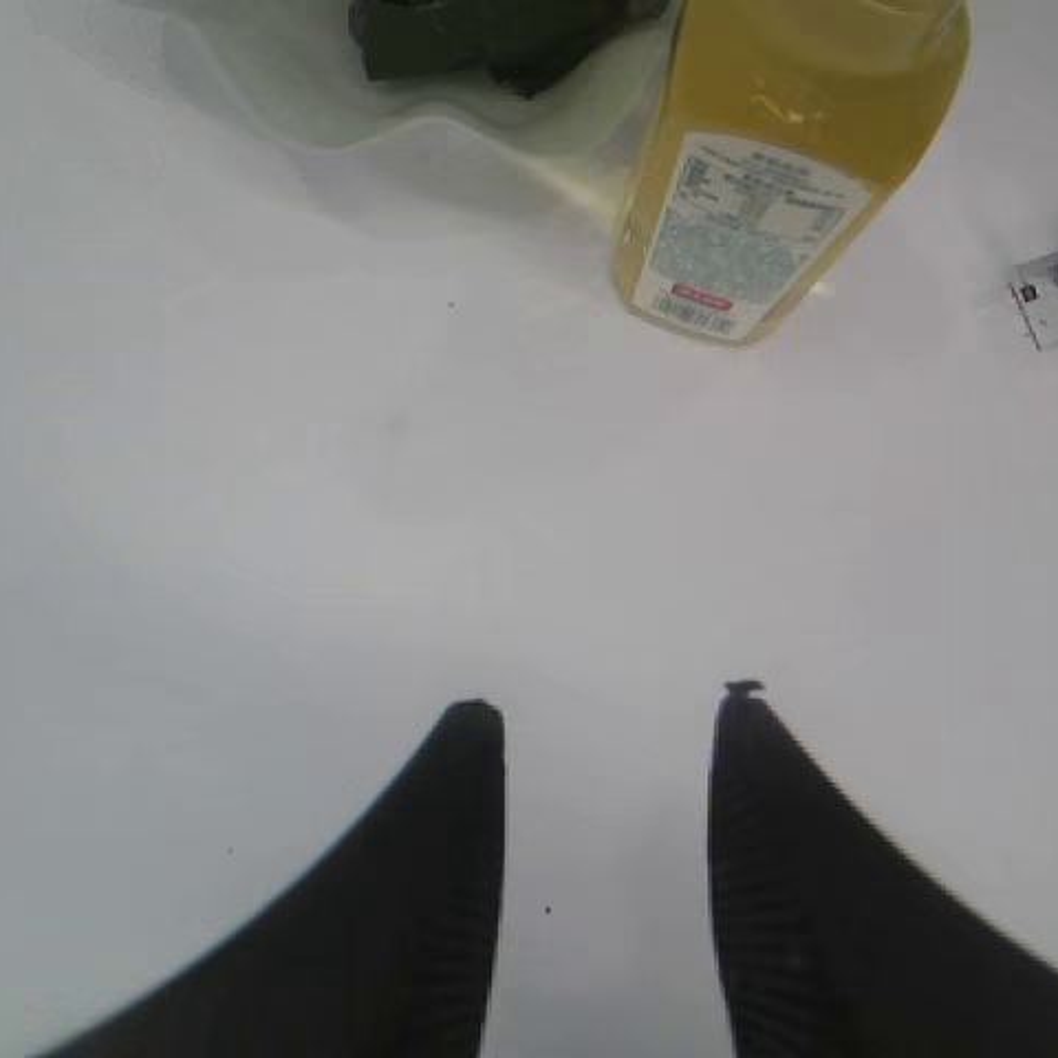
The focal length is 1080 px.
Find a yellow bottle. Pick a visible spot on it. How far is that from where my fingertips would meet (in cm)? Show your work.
Where the fingertips would meet: at (609, 779), depth ≈ 12.0 cm
Yellow bottle: at (805, 104), depth ≈ 21.8 cm
Ahead = object depth − fingertip depth = 21.8 − 12.0 = 9.8 cm
Right of the fingertips ≈ 4.1 cm
Down from the fingertips ≈ -11.0 cm
Straight-line distance = √(ahead² + right² + down²) = √(9.8² + 4.1² + (-11.0)²) = 15.3 cm
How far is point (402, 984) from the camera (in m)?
0.068
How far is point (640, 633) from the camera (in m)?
0.334
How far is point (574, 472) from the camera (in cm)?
33.9
